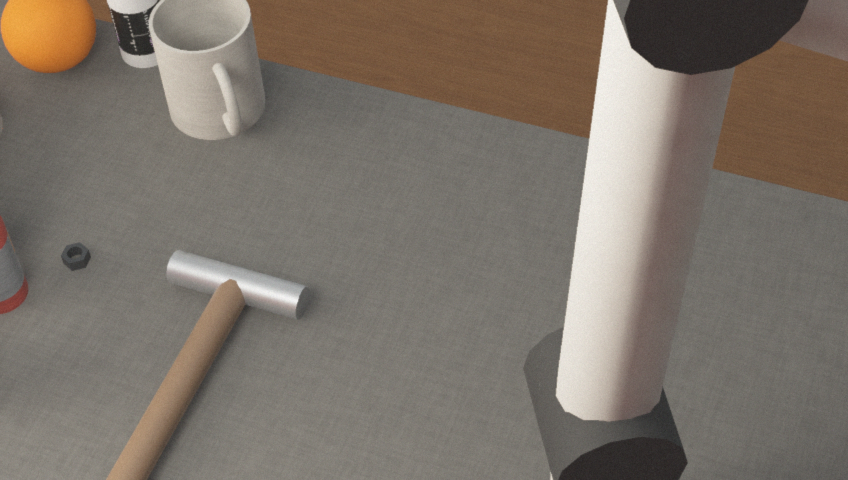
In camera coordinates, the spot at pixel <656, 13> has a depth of 0.6 m.
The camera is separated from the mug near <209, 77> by 1.3 m.
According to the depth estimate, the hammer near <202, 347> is 1.2 m from the camera.
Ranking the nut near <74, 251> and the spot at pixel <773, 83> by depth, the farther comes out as the spot at pixel <773, 83>.
